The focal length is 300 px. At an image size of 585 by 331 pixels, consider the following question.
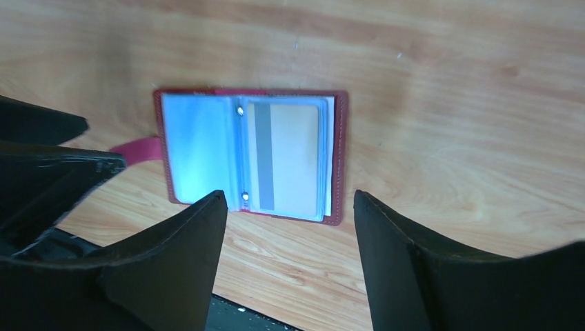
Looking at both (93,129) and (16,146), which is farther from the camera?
(93,129)

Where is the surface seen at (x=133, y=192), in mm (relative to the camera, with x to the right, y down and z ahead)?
(-157, 29, 295)

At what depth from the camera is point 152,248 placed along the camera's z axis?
0.257 ft

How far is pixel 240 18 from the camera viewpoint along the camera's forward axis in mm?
209

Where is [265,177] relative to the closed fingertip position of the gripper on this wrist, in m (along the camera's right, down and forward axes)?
(-0.013, -0.007, 0.084)

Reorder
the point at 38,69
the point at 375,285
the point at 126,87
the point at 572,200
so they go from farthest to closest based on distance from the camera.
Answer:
the point at 38,69, the point at 126,87, the point at 572,200, the point at 375,285

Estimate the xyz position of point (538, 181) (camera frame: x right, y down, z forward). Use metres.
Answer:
(0.158, 0.011, 0.185)

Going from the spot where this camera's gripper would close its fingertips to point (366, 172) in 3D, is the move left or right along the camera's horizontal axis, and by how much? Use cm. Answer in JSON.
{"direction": "right", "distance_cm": 6.2}

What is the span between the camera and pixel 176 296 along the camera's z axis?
8.5cm

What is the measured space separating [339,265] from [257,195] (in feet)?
0.30

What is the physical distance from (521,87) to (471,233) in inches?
3.98

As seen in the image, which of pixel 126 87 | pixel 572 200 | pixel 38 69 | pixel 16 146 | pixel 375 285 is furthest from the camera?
pixel 38 69

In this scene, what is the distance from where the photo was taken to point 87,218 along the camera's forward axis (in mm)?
330

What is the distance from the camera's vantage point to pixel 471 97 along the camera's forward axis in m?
0.18

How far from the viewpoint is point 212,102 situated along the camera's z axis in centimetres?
22.7

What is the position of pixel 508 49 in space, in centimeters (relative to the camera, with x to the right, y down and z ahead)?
(12.6, -6.6, 16.9)

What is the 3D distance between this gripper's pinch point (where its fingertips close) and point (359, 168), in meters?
0.09

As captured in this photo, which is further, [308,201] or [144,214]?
[144,214]

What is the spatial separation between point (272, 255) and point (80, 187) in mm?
158

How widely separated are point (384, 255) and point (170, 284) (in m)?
0.07

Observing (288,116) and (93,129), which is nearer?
(288,116)

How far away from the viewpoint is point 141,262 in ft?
0.22

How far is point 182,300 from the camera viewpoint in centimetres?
9.0

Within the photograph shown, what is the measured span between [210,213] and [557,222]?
21.8cm

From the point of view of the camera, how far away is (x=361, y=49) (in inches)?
7.56

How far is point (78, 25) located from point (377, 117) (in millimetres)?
262

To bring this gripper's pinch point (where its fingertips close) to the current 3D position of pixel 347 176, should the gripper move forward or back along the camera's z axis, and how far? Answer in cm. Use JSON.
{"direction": "forward", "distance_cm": 7.3}
